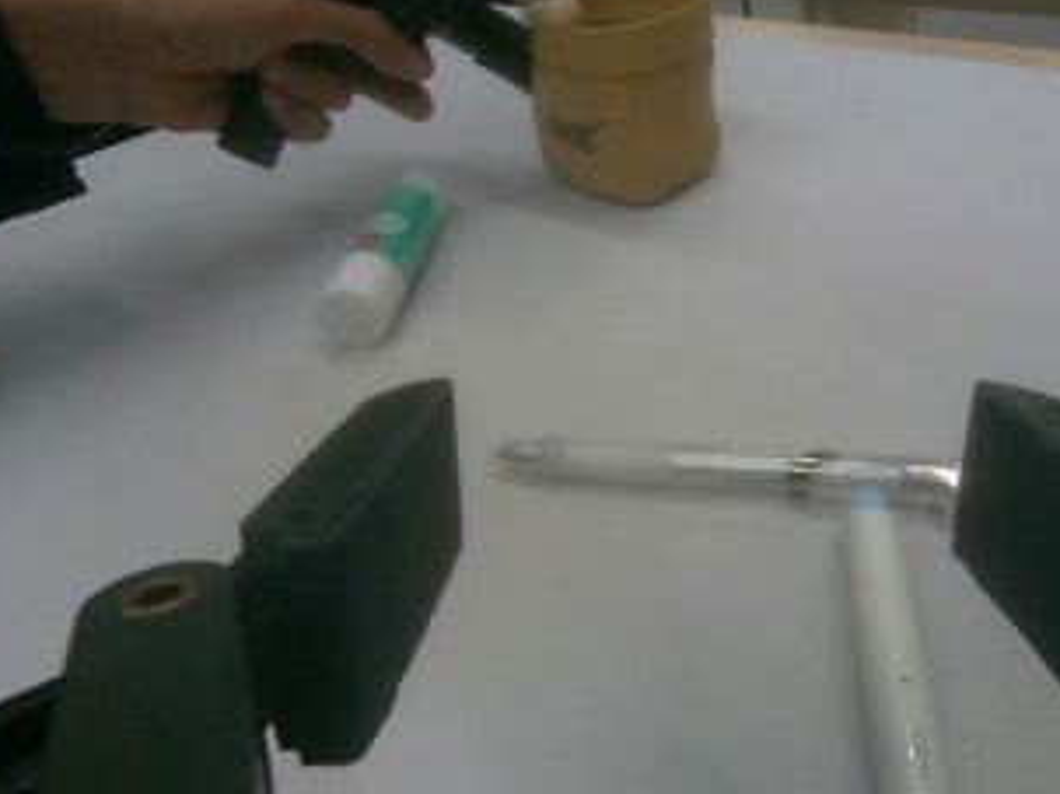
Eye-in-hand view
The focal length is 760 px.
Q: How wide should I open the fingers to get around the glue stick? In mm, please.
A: About 24 mm.
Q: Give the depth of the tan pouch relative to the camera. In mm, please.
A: About 302 mm.
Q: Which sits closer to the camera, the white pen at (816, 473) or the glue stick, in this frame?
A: The white pen.
